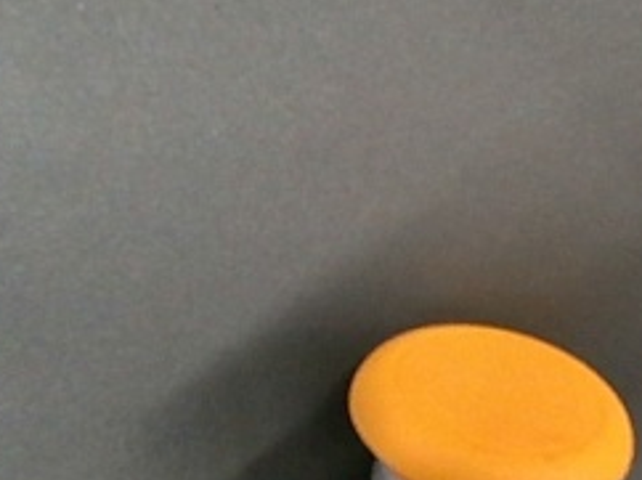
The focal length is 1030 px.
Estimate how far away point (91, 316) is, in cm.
14.9
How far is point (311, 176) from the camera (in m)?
0.14
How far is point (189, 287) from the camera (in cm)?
14.8
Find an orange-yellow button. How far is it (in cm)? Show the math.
Location: (489, 420)
Edge pixels: (354, 420), (630, 420)
Size in pixels = 630 - 354 = 276 px
True size: about 3.7 cm
Depth = focal length * true size / size in pixels = 1030 * 3.7 / 276 = 13.8 cm
